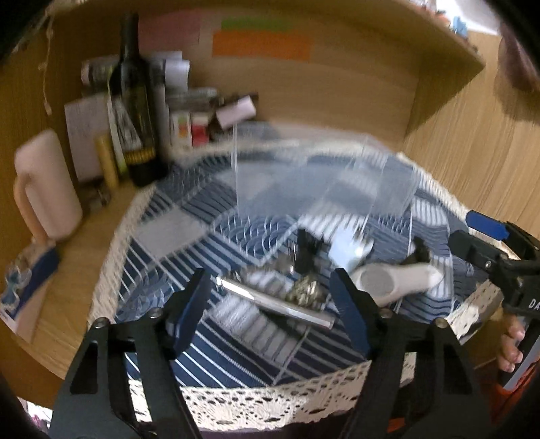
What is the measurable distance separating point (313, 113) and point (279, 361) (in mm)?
478

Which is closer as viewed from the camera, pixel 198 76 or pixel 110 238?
pixel 110 238

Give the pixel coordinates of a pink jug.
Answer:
(47,189)

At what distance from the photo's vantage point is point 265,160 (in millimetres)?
378

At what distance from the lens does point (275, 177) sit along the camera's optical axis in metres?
0.215

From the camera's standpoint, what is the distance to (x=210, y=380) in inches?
4.31

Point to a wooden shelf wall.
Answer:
[439, 84]

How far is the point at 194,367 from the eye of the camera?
11.5 centimetres

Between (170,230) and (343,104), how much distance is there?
457 millimetres

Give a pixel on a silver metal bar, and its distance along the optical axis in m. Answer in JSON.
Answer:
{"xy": [273, 301], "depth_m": 0.165}

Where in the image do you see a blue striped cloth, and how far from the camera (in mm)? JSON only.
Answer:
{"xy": [236, 351], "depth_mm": 131}

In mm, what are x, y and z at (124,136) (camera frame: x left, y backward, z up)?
(213, -232, 121)

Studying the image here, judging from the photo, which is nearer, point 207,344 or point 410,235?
point 207,344

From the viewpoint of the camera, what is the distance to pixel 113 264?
0.173 meters

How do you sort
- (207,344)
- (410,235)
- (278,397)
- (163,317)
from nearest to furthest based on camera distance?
(163,317) < (278,397) < (207,344) < (410,235)

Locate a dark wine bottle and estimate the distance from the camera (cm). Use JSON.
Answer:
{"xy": [133, 101], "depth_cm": 20.6}

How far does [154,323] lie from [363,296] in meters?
0.089

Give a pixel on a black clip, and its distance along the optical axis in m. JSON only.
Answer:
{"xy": [305, 252], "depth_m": 0.200}

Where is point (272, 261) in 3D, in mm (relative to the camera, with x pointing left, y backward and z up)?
(-2, -205, -42)

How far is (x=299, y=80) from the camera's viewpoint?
381 millimetres

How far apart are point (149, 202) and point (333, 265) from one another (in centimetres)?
25.3

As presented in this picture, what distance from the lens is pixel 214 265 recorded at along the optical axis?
193 millimetres

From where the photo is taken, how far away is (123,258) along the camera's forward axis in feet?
0.587
